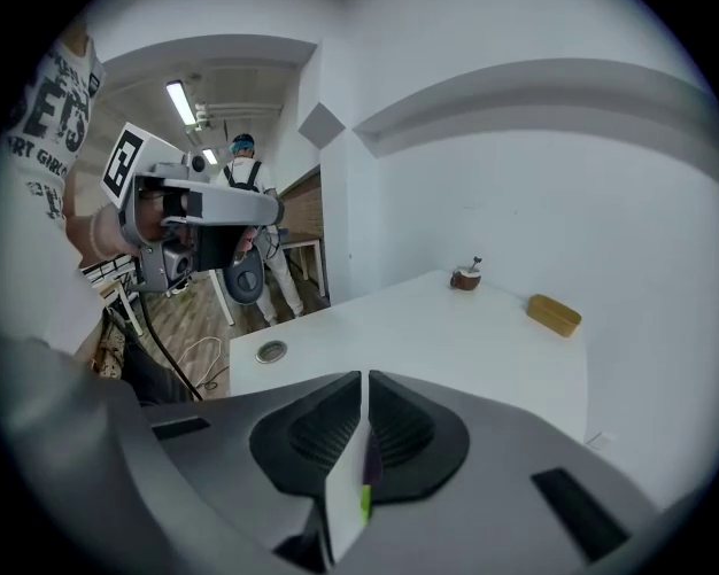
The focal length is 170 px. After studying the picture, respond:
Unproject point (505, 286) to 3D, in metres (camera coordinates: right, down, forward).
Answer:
(0.537, -0.003, 0.520)

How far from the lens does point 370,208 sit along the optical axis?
1.003 meters

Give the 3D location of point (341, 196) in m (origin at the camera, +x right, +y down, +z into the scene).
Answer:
(-0.110, -0.551, 0.979)

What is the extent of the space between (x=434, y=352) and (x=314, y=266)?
7.210 feet

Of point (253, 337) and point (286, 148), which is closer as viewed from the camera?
point (253, 337)

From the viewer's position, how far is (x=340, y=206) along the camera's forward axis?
3.331 ft

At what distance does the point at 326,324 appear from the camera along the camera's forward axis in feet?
1.364

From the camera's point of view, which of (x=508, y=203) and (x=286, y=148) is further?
(x=286, y=148)

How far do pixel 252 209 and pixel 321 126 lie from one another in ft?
3.833

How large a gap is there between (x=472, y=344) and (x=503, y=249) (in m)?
0.411

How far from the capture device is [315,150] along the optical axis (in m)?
1.288

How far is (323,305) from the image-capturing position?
2037mm

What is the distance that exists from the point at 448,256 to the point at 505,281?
0.865 feet

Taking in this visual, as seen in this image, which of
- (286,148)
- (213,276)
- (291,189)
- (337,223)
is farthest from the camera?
(291,189)

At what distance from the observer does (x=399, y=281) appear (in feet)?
3.365

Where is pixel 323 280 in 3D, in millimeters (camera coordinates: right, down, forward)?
(-459, -87, 2176)

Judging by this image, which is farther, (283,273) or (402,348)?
(283,273)

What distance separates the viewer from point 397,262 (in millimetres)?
994

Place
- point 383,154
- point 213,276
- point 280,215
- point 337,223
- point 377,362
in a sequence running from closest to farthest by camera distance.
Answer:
point 280,215 < point 377,362 < point 383,154 < point 337,223 < point 213,276

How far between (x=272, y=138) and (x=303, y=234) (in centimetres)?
245.5

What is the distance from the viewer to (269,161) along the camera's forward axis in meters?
3.066

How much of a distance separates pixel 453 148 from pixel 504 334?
2.300ft

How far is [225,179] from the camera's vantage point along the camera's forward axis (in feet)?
3.322
